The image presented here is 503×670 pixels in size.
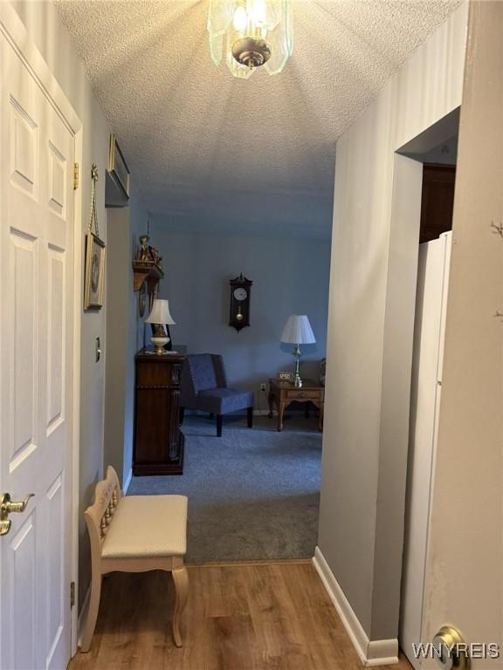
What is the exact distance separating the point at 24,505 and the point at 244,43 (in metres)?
1.31

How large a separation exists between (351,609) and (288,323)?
3.61m

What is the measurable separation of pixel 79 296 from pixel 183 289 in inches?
157

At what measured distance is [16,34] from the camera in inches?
41.1

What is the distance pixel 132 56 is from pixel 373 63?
917mm

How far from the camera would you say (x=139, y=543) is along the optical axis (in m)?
1.80

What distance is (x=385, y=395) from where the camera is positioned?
5.75 ft

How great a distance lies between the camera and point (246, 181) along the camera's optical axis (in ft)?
10.5

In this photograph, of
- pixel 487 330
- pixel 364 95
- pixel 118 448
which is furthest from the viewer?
pixel 118 448

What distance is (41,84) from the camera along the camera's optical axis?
123 centimetres

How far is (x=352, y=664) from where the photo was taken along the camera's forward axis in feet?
5.79

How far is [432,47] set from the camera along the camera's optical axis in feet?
4.67

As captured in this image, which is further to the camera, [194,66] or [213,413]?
[213,413]

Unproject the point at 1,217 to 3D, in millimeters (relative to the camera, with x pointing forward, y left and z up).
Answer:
(998, 589, 277)

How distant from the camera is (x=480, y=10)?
2.00 ft

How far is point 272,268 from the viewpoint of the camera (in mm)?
5828

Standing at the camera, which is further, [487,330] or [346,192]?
[346,192]

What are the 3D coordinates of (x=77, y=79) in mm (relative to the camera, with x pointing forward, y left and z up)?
(1616, 665, 975)

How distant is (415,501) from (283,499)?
1645 millimetres

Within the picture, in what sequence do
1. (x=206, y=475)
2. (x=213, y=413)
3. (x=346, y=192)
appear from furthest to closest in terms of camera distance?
1. (x=213, y=413)
2. (x=206, y=475)
3. (x=346, y=192)

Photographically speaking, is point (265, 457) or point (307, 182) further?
point (265, 457)

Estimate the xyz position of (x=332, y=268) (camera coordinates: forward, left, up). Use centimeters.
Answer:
(237, -45, 37)

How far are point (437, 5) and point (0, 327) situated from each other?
60.7 inches
